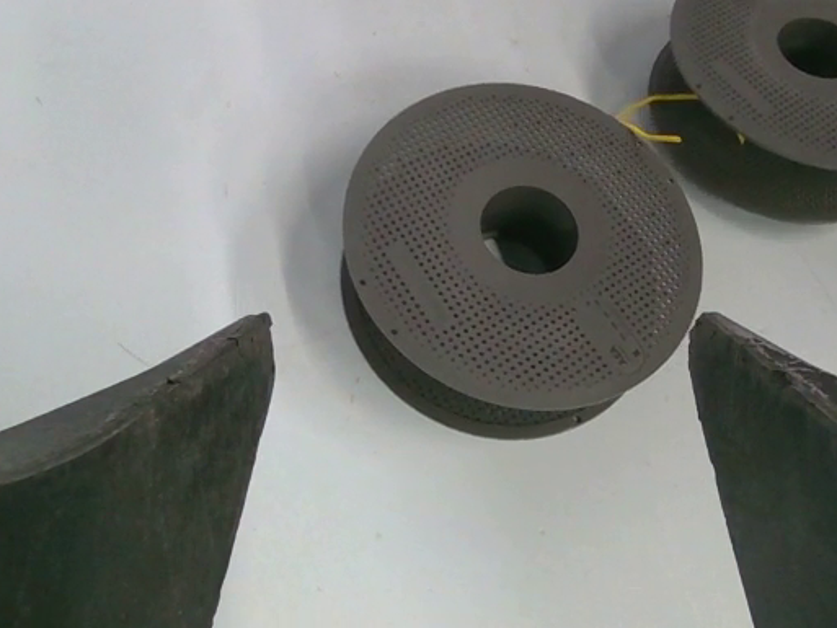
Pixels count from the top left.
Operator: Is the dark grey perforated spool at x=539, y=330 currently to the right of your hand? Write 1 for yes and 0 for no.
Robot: 1
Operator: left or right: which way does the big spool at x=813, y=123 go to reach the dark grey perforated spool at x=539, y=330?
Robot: left
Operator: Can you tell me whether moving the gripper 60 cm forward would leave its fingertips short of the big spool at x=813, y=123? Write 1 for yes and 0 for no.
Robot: 0
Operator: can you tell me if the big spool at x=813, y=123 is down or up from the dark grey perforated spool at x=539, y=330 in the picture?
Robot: up
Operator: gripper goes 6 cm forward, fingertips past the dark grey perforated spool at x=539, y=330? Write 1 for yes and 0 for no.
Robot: 0
